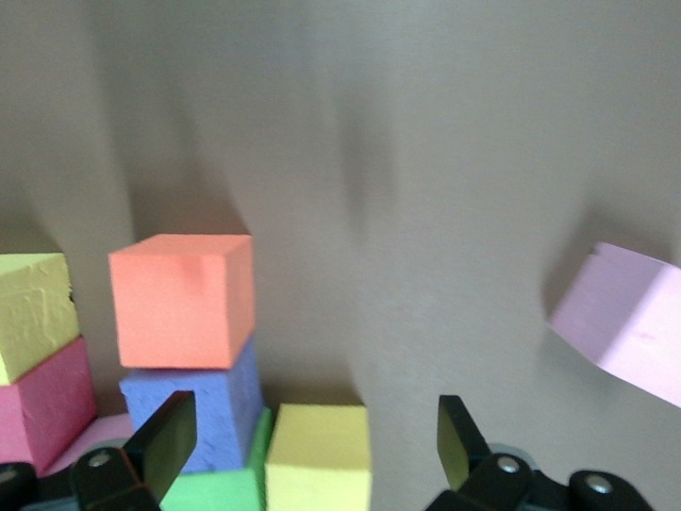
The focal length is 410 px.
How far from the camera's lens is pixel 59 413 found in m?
0.254

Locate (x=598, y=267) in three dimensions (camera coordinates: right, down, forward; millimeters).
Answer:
(155, 5, 248)

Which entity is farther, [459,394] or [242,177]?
[459,394]

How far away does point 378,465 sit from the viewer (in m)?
0.299

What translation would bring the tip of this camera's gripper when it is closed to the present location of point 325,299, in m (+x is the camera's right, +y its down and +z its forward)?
(-0.002, -0.037, 0.104)

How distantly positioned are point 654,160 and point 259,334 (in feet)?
0.881

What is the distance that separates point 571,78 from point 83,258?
0.317 metres

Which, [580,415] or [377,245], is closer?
[377,245]

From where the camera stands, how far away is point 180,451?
0.450 feet

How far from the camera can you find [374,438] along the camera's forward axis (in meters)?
0.293

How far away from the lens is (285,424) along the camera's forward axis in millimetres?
267

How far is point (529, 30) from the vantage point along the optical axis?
0.750 ft

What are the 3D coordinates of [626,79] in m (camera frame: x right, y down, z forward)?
(0.162, -0.104, 0.234)

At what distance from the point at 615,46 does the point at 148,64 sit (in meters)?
0.265

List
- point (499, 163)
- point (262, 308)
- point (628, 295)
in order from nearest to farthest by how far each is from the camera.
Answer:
1. point (628, 295)
2. point (499, 163)
3. point (262, 308)

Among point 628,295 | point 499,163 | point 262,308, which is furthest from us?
point 262,308

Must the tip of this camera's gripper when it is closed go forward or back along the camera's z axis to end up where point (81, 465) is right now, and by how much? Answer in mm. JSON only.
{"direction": "back", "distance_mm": 62}

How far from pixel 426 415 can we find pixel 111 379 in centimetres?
22.2

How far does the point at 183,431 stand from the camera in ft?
0.459

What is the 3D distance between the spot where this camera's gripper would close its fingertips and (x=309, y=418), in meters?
0.115

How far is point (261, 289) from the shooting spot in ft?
0.877

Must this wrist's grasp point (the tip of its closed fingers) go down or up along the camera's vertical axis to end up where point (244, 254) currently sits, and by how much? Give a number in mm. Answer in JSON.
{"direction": "up", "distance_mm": 65}

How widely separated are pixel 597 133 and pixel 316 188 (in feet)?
0.557

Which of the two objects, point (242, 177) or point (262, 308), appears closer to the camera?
point (242, 177)

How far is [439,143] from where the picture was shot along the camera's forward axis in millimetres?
244

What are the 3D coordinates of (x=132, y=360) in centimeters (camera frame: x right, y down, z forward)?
(-11.2, 5.3, 21.7)

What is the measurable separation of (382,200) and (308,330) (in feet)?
0.321
